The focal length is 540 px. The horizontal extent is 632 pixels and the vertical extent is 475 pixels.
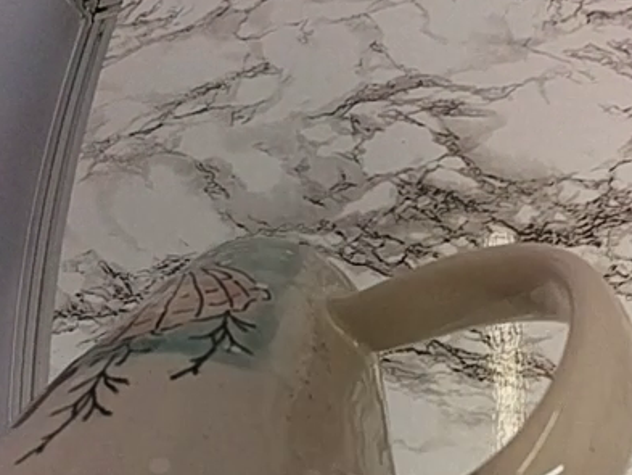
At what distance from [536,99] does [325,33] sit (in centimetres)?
17.5

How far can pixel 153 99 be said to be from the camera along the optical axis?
43.5cm

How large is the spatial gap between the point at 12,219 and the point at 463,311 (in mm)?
451

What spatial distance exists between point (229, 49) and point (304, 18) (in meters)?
0.067

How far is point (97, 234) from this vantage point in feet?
1.317

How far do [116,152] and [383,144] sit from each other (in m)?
0.216

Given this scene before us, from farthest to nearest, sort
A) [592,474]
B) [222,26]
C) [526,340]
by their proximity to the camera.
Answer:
[222,26] > [526,340] > [592,474]

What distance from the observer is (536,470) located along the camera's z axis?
58 mm

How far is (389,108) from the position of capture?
0.386 meters

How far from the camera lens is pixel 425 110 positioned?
0.380 meters

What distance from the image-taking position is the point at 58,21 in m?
0.505

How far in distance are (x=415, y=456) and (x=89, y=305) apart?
25.6 centimetres

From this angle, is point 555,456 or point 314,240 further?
point 314,240

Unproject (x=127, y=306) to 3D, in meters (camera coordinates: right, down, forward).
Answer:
(-0.136, 0.047, 0.374)

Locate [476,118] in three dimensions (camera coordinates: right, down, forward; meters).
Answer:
(0.113, -0.086, 0.370)

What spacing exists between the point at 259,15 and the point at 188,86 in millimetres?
87

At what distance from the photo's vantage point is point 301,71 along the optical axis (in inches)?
16.28

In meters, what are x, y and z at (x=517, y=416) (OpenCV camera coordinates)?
(0.119, 0.106, 0.296)

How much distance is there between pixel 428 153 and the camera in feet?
1.205

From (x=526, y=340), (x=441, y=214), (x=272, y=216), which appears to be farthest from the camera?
(x=272, y=216)

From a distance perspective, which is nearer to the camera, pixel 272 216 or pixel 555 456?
pixel 555 456

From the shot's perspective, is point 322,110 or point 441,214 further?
point 322,110

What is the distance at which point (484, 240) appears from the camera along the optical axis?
0.338 m
